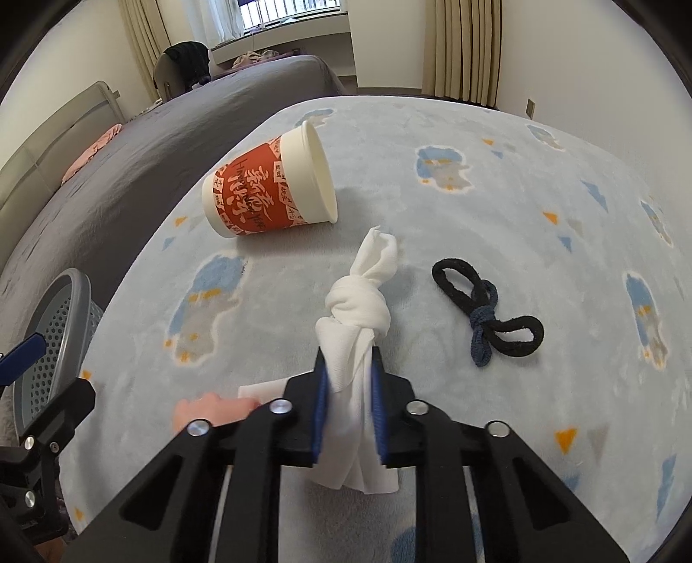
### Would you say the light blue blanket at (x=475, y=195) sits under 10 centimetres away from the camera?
no

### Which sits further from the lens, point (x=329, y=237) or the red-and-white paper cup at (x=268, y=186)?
point (x=329, y=237)

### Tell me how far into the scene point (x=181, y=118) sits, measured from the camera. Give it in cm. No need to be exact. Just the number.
47

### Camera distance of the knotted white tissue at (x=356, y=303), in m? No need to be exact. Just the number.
0.12

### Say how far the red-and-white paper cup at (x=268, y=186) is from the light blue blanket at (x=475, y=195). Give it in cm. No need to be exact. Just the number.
16

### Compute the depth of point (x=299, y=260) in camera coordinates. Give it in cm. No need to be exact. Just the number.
17

